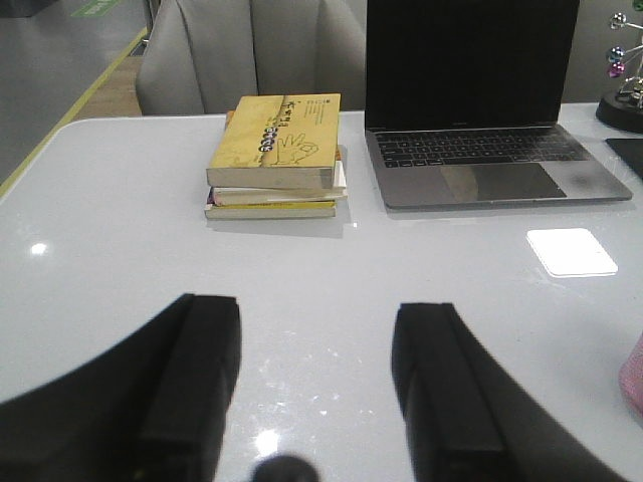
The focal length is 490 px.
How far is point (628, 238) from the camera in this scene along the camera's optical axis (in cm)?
54.8

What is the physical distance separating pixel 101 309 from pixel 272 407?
198 mm

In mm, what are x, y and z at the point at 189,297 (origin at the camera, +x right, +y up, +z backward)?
(-30, -18, -112)

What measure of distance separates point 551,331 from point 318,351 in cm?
20.7

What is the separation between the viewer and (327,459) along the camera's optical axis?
13.63 inches

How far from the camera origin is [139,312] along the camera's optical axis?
462 mm

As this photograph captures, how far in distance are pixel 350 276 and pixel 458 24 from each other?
41.5 cm

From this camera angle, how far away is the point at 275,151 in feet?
1.907

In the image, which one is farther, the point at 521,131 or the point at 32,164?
the point at 521,131

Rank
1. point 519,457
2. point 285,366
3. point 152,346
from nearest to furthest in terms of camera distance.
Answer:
point 519,457
point 152,346
point 285,366

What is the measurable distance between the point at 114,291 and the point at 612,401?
1.463ft

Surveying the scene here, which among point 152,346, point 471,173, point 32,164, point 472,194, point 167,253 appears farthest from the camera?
point 32,164

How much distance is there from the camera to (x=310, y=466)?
0.335m

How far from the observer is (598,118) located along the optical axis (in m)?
0.805

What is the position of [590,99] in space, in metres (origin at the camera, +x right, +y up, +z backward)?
(0.540, 0.239, -1.002)

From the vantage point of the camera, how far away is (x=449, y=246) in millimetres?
538

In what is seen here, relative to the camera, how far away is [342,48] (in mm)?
1001

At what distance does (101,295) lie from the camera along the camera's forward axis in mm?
480

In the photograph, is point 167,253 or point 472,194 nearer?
point 167,253

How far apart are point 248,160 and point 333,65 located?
532 millimetres

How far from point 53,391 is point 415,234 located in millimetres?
505

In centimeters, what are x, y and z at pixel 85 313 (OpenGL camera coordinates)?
(-22.0, -8.9, -46.2)

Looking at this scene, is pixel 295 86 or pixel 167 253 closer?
pixel 167 253
